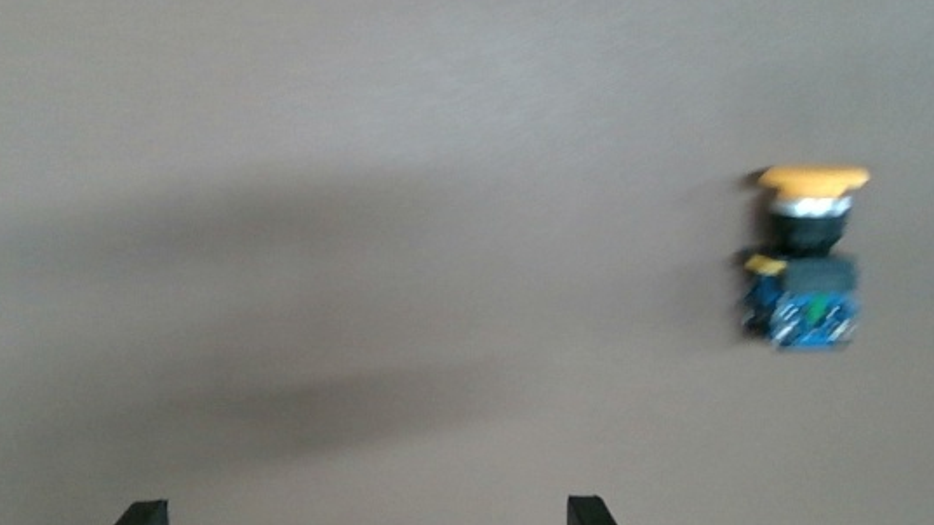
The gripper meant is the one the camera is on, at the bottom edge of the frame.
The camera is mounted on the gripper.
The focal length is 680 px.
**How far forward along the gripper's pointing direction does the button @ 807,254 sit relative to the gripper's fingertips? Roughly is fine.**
14 cm.

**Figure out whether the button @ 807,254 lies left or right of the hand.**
Right.

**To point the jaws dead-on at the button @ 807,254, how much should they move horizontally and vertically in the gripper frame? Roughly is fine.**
19 cm to the right / 5 cm up.

